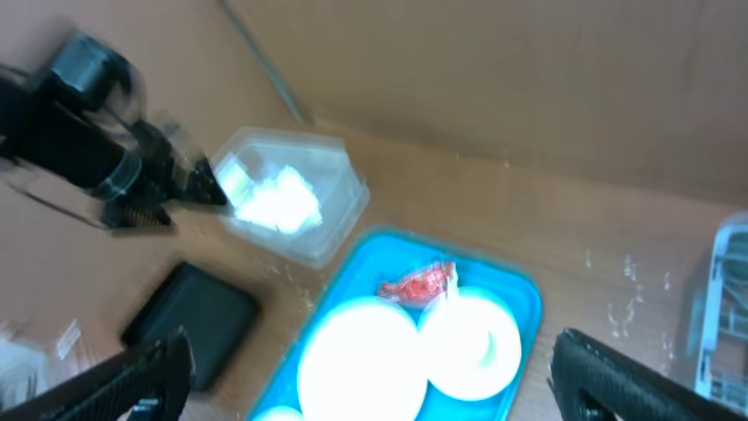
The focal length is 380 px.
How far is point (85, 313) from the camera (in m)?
0.863
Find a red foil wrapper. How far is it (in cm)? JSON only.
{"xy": [433, 280], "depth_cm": 52.0}
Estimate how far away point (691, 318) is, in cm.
40.7
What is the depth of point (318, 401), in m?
0.510
